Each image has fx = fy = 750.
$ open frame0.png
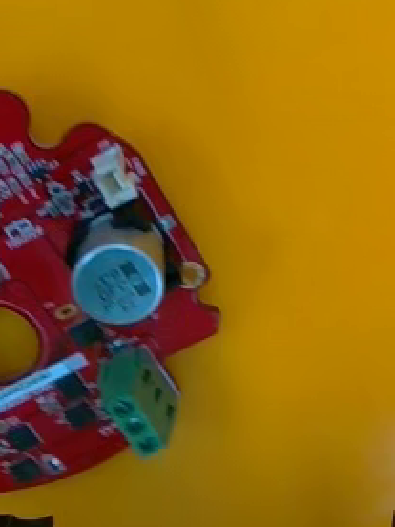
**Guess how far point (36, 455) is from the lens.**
About 0.167 m from the camera.

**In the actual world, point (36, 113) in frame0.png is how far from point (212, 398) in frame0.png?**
About 0.070 m apart.

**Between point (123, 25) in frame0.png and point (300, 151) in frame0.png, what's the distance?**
Straight line: 0.042 m.

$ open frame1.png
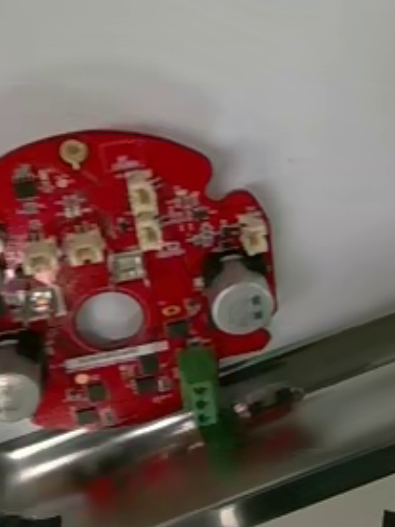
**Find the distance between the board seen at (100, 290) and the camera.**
Around 0.199 m.

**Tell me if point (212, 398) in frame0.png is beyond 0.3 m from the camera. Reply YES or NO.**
NO

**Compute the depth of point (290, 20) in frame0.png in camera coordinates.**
0.137 m or so.

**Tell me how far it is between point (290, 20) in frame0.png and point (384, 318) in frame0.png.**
Just about 0.064 m.

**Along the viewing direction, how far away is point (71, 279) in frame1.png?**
Roughly 0.195 m.

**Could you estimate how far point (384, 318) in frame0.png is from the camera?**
About 0.158 m from the camera.

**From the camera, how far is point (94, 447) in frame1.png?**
0.223 m, roughly.

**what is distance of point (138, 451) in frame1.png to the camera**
That's 0.222 m.

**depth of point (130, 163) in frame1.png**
Approximately 0.182 m.

